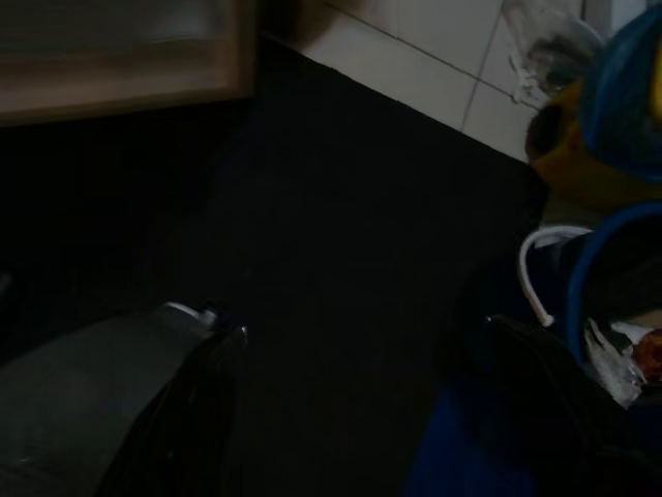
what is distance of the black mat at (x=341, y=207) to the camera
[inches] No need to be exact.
27

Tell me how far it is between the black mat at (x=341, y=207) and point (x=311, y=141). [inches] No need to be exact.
5

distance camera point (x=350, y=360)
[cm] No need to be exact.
65

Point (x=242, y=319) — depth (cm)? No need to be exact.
63

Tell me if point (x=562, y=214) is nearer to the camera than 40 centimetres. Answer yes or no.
No

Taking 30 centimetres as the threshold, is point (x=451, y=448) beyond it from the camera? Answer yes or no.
Yes

